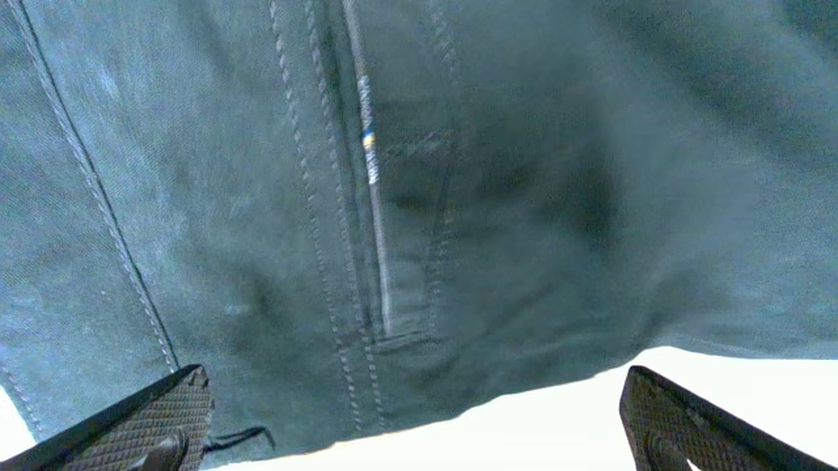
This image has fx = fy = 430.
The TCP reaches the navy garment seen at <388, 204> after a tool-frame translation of 1 centimetre to the left, 3 centimetres up and 5 centimetres forward.
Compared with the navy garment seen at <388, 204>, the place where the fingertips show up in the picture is lower.
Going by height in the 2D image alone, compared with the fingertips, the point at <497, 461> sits lower.
